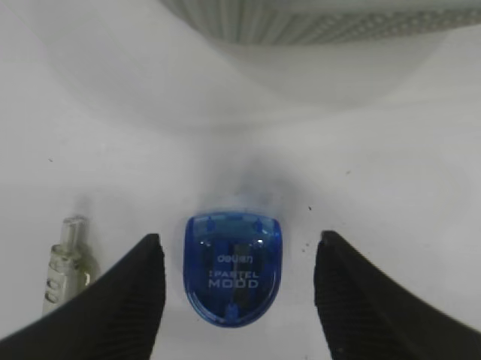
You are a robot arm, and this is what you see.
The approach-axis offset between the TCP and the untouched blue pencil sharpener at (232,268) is 0.3 in.
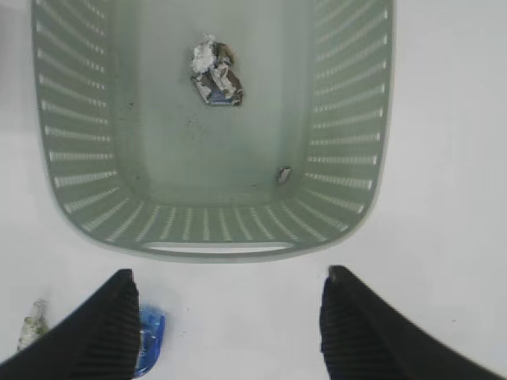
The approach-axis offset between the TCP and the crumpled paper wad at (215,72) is 6.4 in.
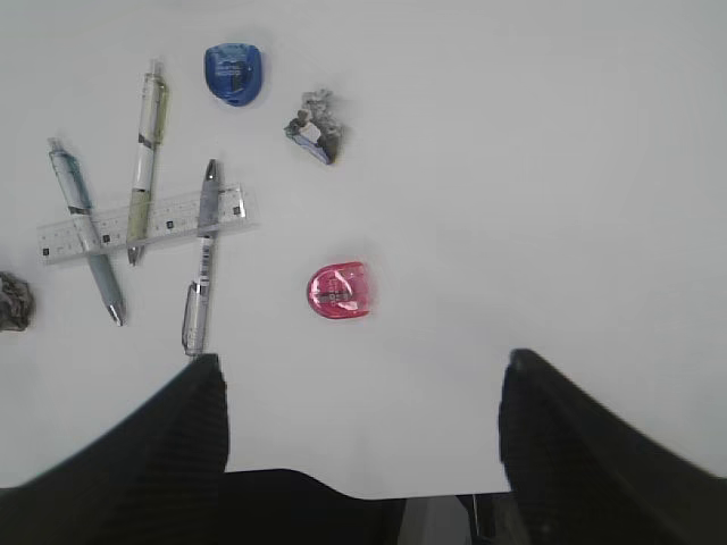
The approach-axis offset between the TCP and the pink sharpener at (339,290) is 8.8 in.
